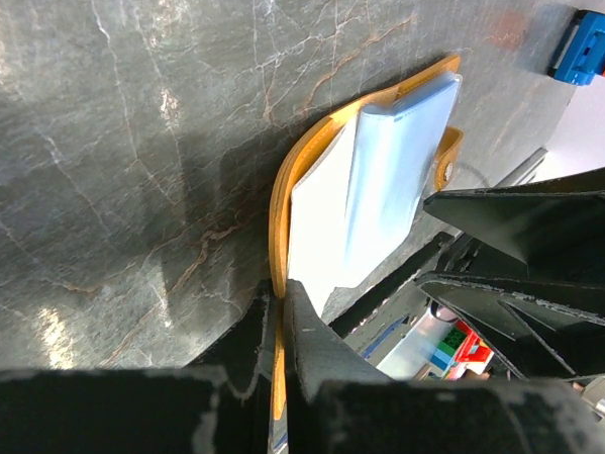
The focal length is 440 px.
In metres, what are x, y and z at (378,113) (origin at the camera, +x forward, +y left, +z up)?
(0.162, -0.028, 0.041)

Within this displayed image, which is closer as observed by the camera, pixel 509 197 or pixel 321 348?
pixel 321 348

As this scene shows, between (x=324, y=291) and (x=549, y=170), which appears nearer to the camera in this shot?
(x=324, y=291)

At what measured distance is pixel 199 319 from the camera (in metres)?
0.153

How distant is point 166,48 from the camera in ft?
0.304

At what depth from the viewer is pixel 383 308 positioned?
0.357 meters

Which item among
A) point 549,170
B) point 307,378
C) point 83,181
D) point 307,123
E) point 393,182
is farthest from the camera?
point 549,170

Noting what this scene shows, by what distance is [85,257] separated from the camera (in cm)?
10.2

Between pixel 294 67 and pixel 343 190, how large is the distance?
0.063 meters

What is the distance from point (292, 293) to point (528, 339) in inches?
5.88

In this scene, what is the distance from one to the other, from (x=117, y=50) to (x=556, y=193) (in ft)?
0.653

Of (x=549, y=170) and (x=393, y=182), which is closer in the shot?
(x=393, y=182)

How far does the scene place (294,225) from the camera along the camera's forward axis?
144 millimetres

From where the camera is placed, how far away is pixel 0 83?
0.234 ft

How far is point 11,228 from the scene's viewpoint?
8.4 centimetres

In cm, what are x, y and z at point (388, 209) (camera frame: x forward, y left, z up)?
(20.5, -4.0, 0.8)

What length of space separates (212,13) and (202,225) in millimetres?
58

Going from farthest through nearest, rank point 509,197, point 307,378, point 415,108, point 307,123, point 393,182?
point 509,197 → point 393,182 → point 415,108 → point 307,123 → point 307,378

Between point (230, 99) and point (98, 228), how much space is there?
0.046 m

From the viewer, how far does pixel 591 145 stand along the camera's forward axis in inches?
26.14

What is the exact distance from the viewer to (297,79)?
13.2cm

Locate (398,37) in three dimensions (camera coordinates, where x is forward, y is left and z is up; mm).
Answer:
(167, -36, 71)
